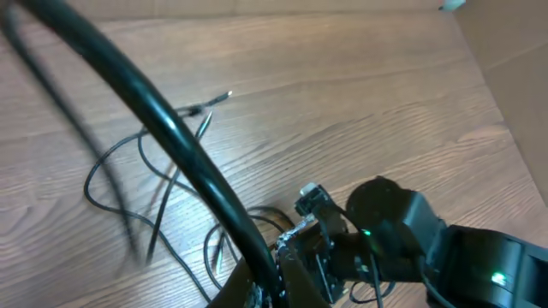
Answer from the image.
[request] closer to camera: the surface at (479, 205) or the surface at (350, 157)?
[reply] the surface at (350, 157)
